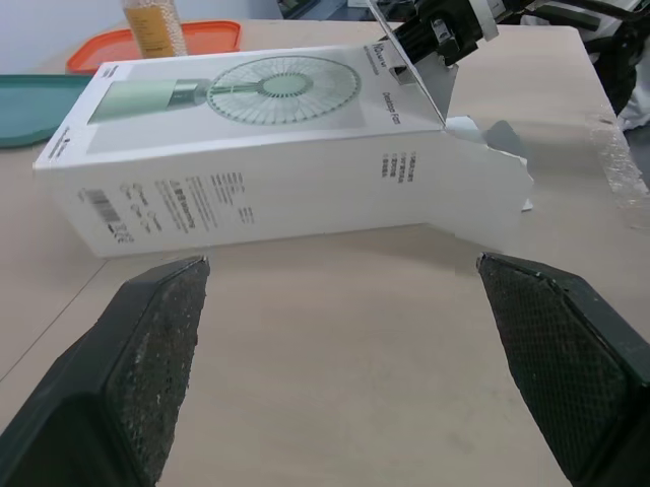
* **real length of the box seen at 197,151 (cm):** 26.6
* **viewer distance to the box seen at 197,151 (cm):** 23.4
